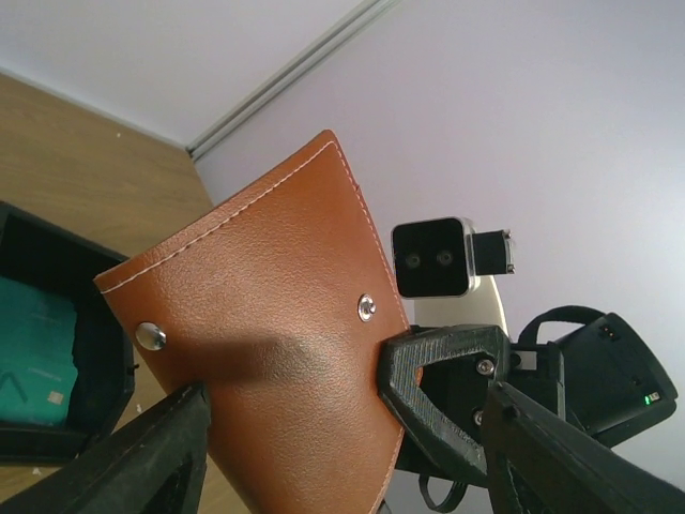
State the lateral offset of the brown wallet at 272,299 with respect to the gripper tips. Report lengths in millimetres.
Answer: left: 18 mm
Can you tell me the distance from the gripper's fingers to the teal credit card at 39,374? Report lengths in millimetres.
Answer: roughly 354 mm
How much do I need to move up or down, in my own frame, to center the gripper on the brown wallet at 272,299? Report lengths in millimetres.
Answer: up: 18 mm
